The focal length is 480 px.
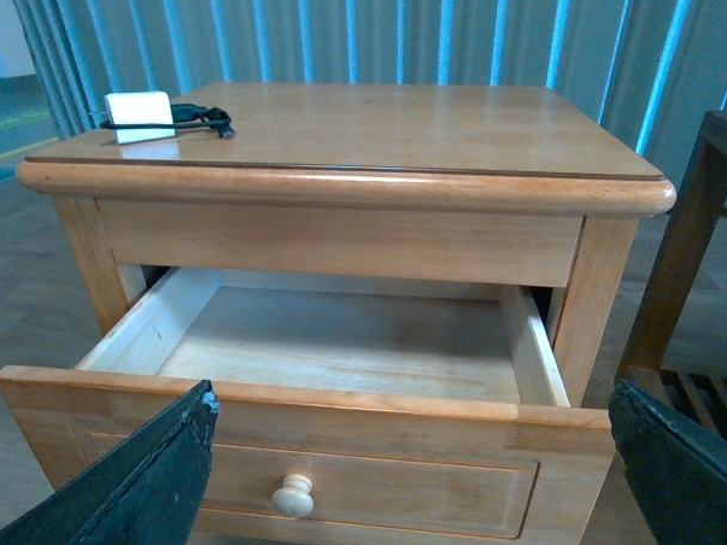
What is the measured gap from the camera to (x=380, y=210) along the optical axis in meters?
0.346

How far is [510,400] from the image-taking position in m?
0.411

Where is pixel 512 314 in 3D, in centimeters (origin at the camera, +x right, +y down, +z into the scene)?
(14.4, 4.0, 46.0)

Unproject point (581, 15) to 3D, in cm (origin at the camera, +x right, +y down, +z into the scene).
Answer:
(61.4, -72.5, 135.5)

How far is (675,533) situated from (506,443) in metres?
0.192

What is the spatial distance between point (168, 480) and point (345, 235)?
29.2cm

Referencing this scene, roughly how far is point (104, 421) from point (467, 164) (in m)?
0.290

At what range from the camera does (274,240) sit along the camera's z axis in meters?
0.371

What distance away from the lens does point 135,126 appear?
0.382m

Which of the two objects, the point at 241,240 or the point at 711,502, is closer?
the point at 711,502

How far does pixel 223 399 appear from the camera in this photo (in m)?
0.269

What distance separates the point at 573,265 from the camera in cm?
35.8

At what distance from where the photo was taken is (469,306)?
1.738 feet

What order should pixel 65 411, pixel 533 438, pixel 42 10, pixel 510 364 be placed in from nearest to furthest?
pixel 533 438, pixel 65 411, pixel 510 364, pixel 42 10

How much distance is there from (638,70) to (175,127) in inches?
57.91

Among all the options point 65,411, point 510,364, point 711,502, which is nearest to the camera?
point 711,502

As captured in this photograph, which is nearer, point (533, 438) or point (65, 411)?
point (533, 438)

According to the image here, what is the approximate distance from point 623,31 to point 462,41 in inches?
17.87

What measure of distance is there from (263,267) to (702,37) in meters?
1.532

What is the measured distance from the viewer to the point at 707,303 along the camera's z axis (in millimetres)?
1078

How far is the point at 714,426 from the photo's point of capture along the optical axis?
0.690 m

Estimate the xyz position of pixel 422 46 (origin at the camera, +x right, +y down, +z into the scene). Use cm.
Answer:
(17.9, -68.7, 146.7)
